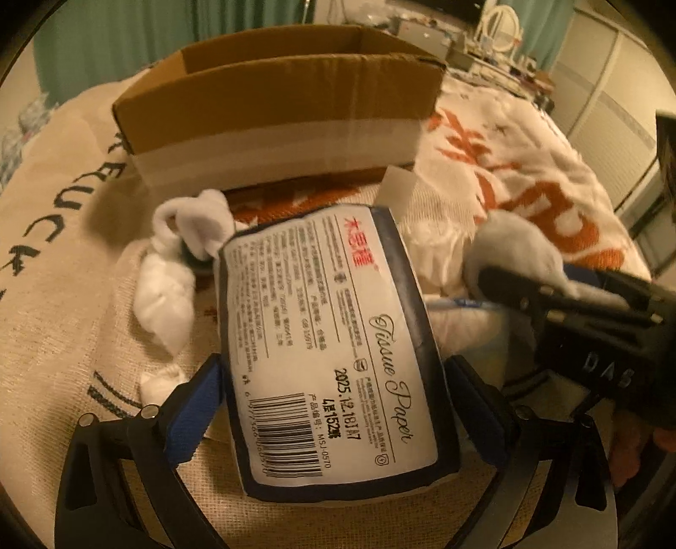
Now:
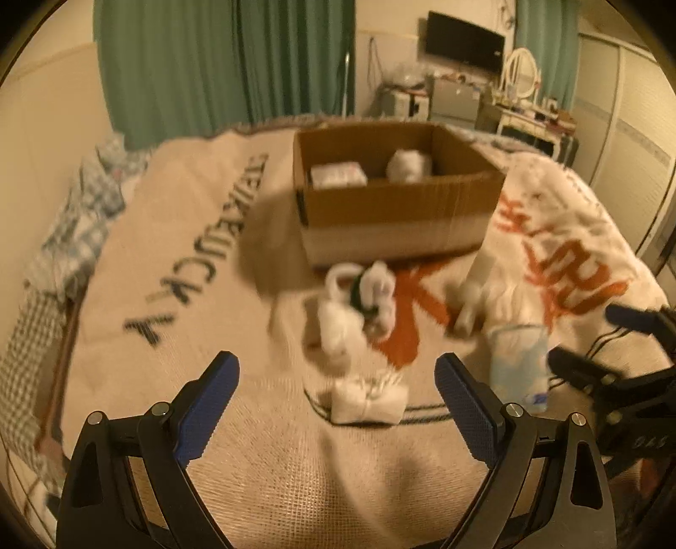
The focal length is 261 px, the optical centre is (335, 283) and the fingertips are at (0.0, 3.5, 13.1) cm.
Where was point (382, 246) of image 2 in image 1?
[240, 167]
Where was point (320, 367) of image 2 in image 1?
[146, 347]
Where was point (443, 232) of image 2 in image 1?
[337, 140]
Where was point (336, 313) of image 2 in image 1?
[151, 272]
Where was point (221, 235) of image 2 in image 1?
[87, 182]
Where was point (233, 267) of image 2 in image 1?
[85, 217]
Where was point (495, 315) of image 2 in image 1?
[420, 270]
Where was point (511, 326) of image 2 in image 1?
[445, 302]
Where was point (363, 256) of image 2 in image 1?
[216, 183]
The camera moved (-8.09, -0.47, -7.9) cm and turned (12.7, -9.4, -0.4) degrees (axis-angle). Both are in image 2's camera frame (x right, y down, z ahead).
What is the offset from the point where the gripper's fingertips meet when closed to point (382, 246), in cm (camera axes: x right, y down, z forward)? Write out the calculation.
Same point in image 1: (240, 167)
Lens distortion: too large to triangulate
Depth: about 24.7 cm
Right of the camera = (x - centre x) * depth / focal length = (382 - 335) * 24.7 / 261 = 4.4 cm
Down from the camera = (y - centre y) * depth / focal length = (246 - 283) * 24.7 / 261 = -3.5 cm
From the fingertips = (right, down, depth) - fingertips = (4.4, -3.5, 24.7) - (0.0, 3.5, 13.1) = (4.4, -7.0, 11.6) cm
Would closing now pinch that exact spot? no
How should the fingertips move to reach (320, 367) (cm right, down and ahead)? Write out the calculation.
Same point in image 1: (146, 347)
Lens distortion: too large to triangulate
Depth: about 20.7 cm
Right of the camera: about -1.2 cm
Down from the camera: about 6.9 cm
From the fingertips = (right, down, depth) - fingertips = (-1.2, 6.9, 20.7) - (0.0, 3.5, 13.1) = (-1.2, 3.4, 7.6) cm
Would closing now pinch that exact spot? no
